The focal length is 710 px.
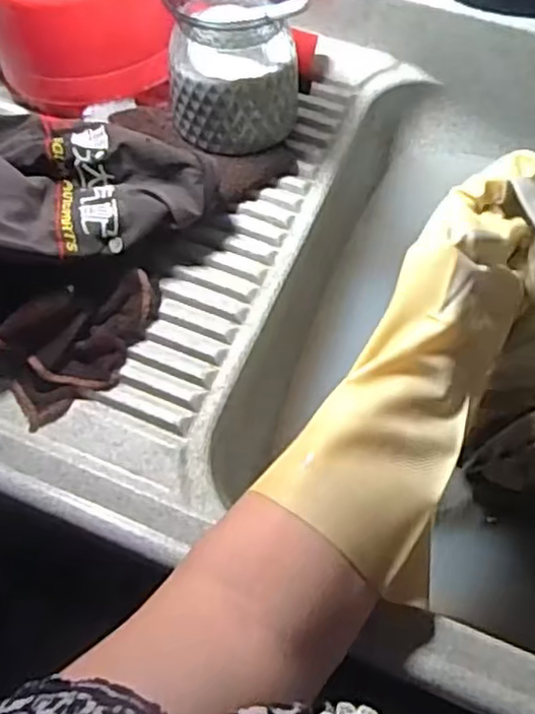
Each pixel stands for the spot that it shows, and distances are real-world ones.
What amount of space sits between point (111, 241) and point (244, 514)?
21.6 cm

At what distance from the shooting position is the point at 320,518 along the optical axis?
0.378 meters

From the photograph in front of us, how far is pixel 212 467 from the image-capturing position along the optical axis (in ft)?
1.610

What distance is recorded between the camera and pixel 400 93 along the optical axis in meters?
0.652

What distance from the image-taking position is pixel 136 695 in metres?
0.268

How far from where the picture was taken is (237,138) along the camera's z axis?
0.552 metres

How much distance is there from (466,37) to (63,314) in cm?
39.8

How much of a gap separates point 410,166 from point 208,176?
0.858ft

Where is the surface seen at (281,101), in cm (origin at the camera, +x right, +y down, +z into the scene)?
(1.1, -20.1, 53.8)

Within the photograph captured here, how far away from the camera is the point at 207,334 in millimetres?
516

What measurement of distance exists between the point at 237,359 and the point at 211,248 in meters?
0.096

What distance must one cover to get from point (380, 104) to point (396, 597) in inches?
17.07

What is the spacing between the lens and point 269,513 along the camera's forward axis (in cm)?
37.8

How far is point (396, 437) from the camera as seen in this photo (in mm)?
410

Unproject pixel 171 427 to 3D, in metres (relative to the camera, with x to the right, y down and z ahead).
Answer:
(-0.063, 0.044, 0.487)

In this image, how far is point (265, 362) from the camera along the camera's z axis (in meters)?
0.563

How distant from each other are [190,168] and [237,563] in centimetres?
28.7

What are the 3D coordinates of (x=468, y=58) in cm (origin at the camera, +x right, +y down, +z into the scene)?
(17.6, -26.2, 59.2)
